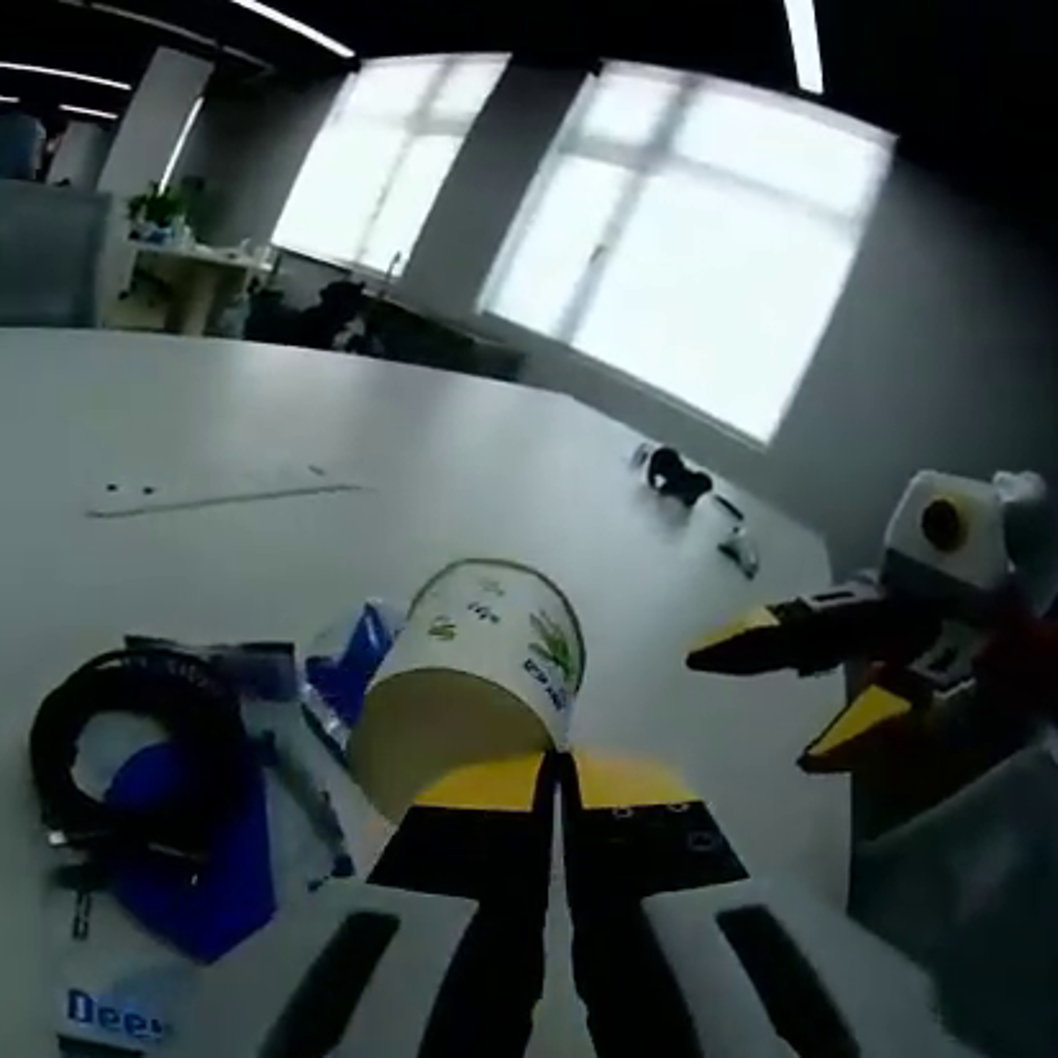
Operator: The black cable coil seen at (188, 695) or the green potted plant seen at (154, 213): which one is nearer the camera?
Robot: The black cable coil.
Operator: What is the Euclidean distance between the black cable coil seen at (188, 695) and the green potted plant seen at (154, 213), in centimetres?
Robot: 351.0 cm.
